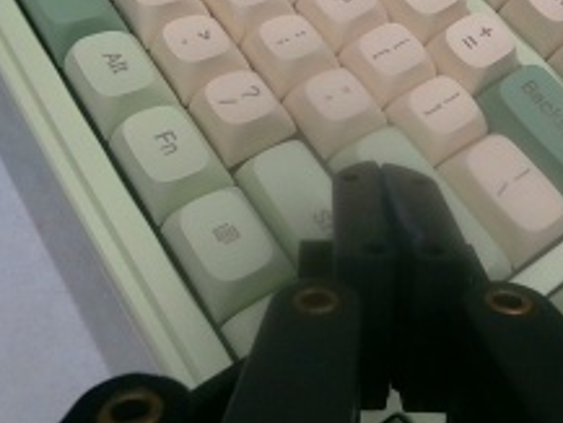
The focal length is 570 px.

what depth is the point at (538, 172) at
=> 11.5 centimetres
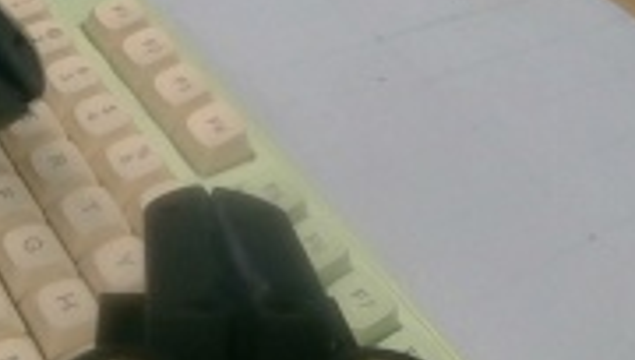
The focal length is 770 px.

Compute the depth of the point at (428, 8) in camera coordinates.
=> 38.4 centimetres
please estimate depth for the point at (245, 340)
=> 8.0 centimetres
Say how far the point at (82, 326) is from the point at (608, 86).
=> 28.5 centimetres
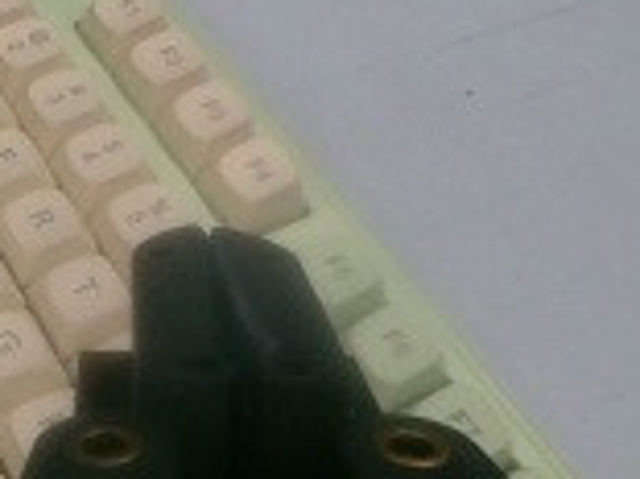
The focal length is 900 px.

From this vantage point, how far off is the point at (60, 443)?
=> 7.0 centimetres
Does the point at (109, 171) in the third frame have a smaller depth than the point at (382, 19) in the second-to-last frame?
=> Yes
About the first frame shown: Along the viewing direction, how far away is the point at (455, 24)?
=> 13.1 centimetres
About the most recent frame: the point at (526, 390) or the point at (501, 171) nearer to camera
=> The point at (526, 390)
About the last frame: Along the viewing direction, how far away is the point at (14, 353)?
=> 15.5 centimetres
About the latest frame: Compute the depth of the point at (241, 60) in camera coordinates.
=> 27.8 centimetres
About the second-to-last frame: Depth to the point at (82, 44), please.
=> 24.4 centimetres
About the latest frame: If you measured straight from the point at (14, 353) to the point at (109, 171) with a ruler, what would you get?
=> 4.7 centimetres
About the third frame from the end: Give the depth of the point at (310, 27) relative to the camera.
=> 13.1 centimetres
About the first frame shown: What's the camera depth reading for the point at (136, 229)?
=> 11.3 centimetres
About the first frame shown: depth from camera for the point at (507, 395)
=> 5.9 centimetres
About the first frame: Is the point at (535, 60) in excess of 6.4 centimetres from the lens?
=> Yes
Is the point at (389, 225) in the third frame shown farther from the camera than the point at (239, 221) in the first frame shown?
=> Yes
